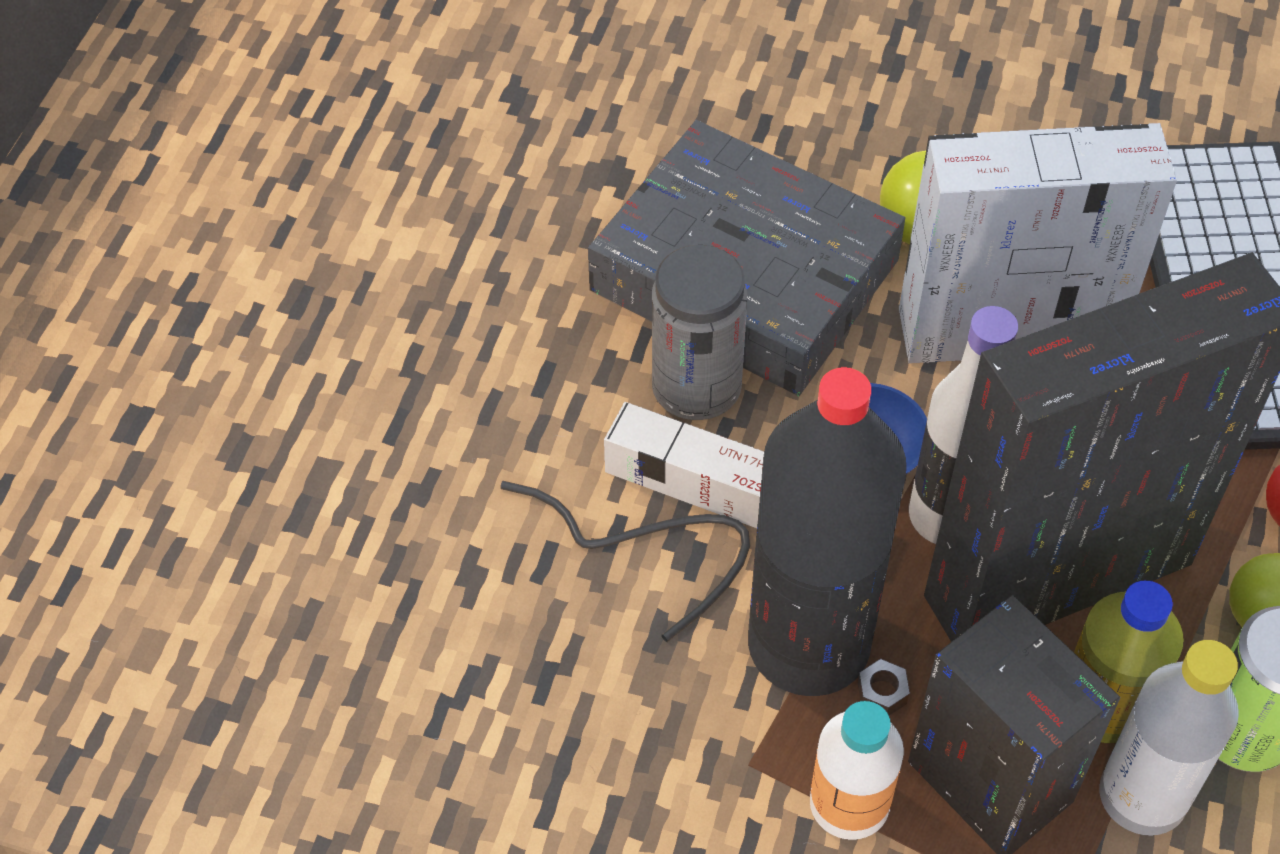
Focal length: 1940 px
nearer the camera? the surface at (11, 505) or the surface at (839, 530)
the surface at (839, 530)
Along the viewing direction, how far away is the jar at (698, 332)?
139 centimetres
What distance is the bottle at (1130, 644) from the camera at?
125 centimetres
depth of the surface at (973, 376)
128 centimetres
What is the depth value of the surface at (912, 435)?
147 centimetres
Work out how far the surface at (848, 558) is from the camera's viewpoint.
120 centimetres
Please report the distance between the lens and the surface at (774, 654).
133 centimetres
